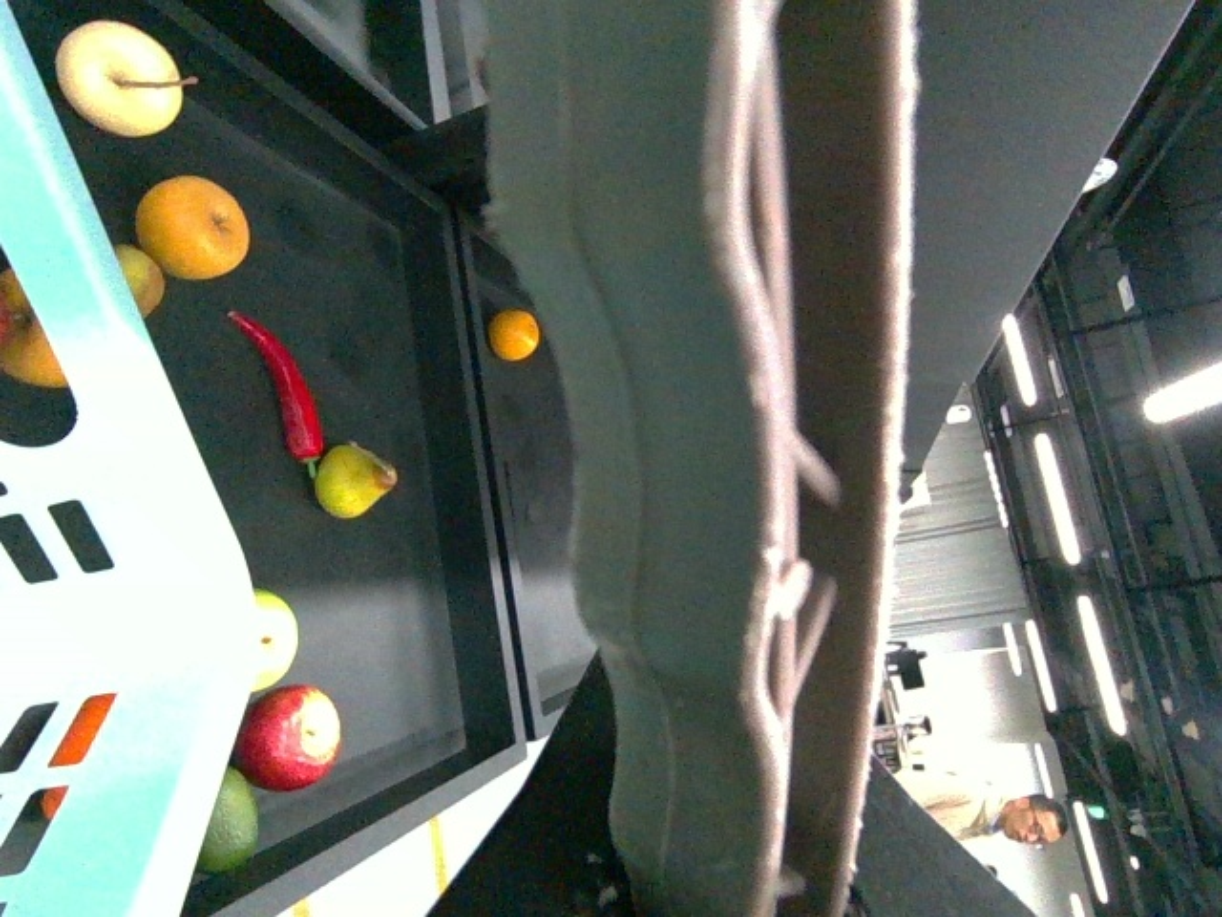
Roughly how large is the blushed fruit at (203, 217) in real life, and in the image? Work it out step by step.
Real span ≈ 8.1 cm
Edges: (158, 263), (228, 192)
Span in pixels = √((228 - 158)² + (263 - 192)²) = 100 px
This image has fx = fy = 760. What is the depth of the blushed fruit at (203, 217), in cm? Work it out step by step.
Depth = focal length · real span / span in pixels = 760 · 8.1 / 100 = 61.6 cm
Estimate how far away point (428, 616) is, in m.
0.864
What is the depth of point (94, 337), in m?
0.209
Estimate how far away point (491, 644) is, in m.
0.897
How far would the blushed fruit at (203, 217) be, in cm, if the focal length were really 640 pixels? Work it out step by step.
Depth = focal length · real span / span in pixels = 640 · 8.1 / 100 = 51.8 cm
